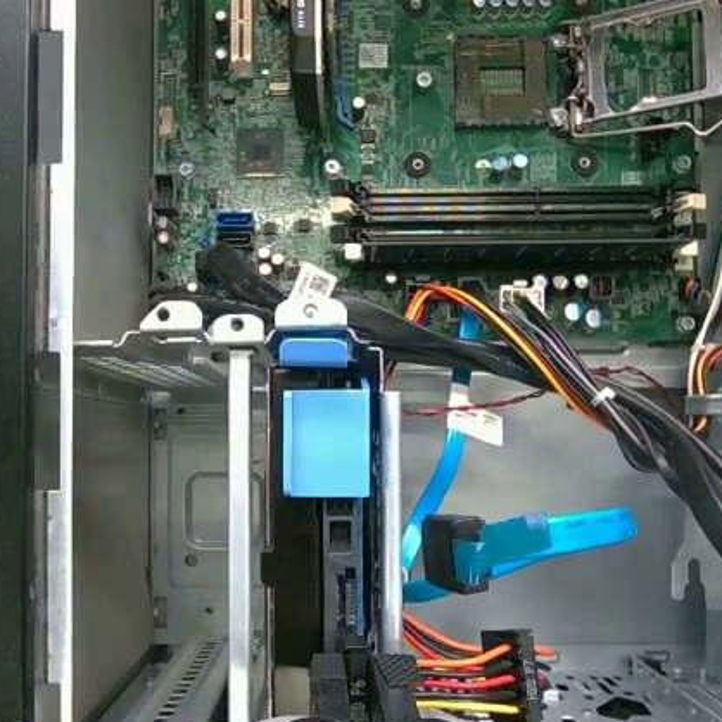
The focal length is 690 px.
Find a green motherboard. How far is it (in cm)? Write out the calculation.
Location: (460, 78)
Opposite edges: (158, 173), (695, 173)
Apparent span = 695 - 158 = 537 px
Real span ≈ 24.2 cm
Depth = focal length × real span / apparent span = 690 × 24.2 / 537 = 31.1 cm
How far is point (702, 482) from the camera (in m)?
0.21
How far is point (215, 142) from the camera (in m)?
0.31
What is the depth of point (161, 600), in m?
0.32
